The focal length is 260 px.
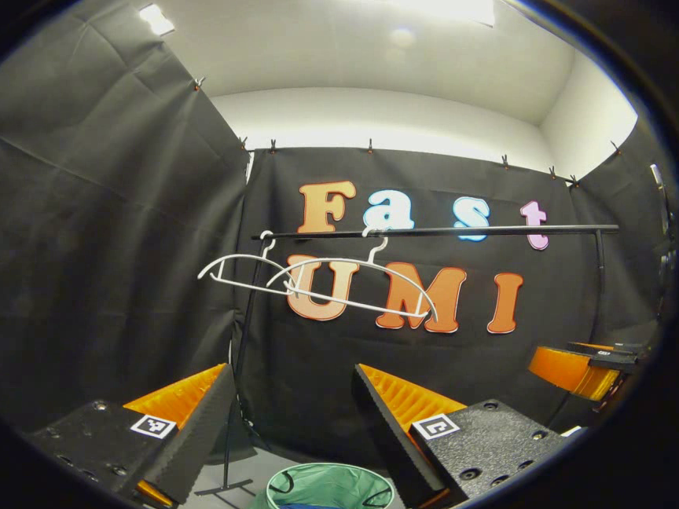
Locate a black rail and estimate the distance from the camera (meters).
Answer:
[440, 231], 0.483 meters

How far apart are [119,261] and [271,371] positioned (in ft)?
2.818

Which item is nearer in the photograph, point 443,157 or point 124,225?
point 124,225

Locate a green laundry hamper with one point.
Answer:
(332, 489)

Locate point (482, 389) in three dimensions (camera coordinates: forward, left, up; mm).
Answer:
(856, -692, -697)

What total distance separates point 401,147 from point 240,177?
886mm

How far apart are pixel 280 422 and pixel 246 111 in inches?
108.44

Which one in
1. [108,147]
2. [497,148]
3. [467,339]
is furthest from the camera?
[497,148]

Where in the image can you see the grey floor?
(224, 503)

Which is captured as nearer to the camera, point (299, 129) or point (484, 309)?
point (484, 309)

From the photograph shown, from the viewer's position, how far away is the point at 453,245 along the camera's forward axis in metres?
1.022

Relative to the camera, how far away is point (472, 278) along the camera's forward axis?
0.981 metres

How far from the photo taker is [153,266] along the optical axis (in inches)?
25.46

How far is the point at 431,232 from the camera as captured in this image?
0.492 meters

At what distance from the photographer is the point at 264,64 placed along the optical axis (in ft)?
5.051

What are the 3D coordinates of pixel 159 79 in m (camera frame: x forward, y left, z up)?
(0.476, 0.575, 0.685)

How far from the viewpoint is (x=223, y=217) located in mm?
1076

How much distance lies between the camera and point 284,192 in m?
1.217

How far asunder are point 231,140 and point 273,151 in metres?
0.278

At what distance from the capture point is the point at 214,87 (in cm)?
179.6
